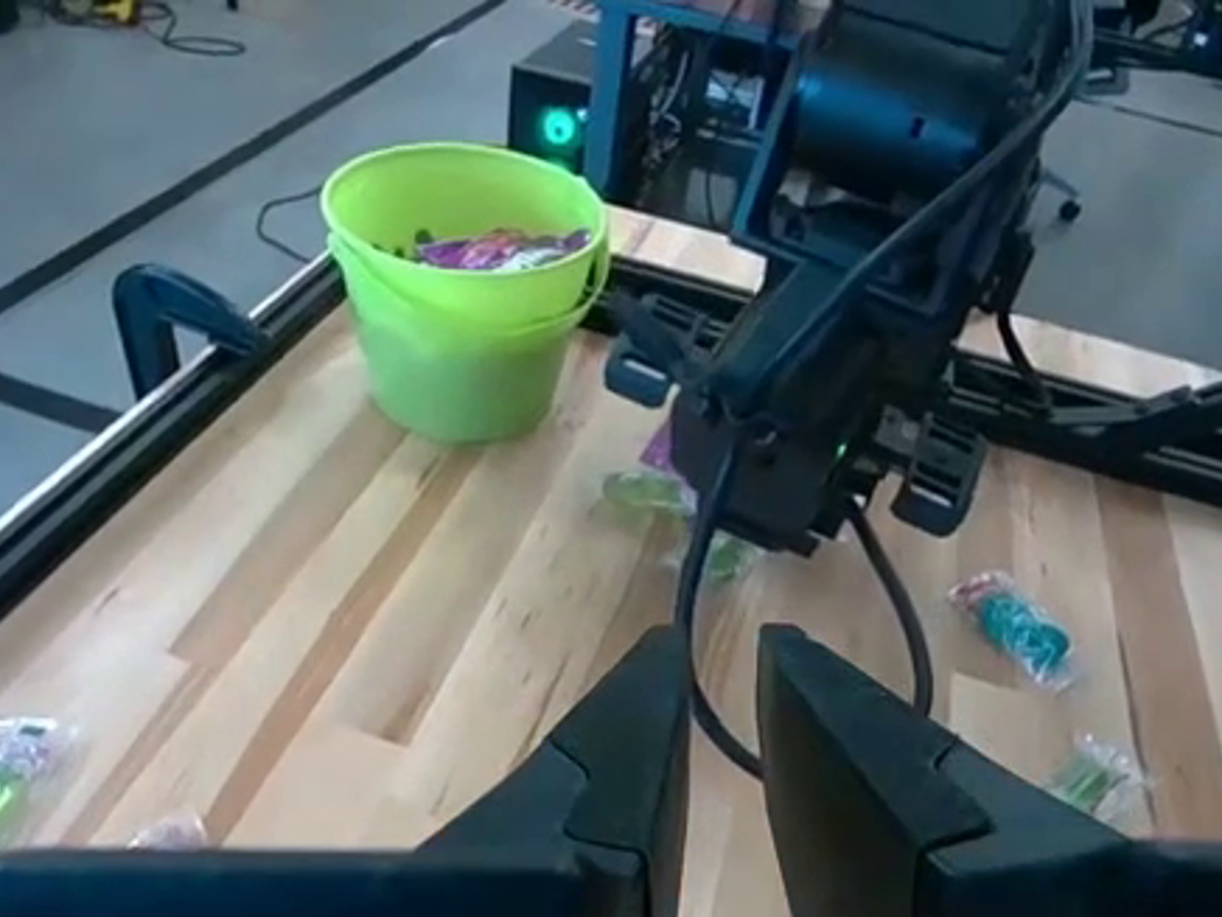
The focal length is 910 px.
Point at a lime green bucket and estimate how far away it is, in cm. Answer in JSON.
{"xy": [463, 332], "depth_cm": 44.5}
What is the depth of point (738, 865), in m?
0.35
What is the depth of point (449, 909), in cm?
3.5
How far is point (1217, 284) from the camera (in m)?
3.01
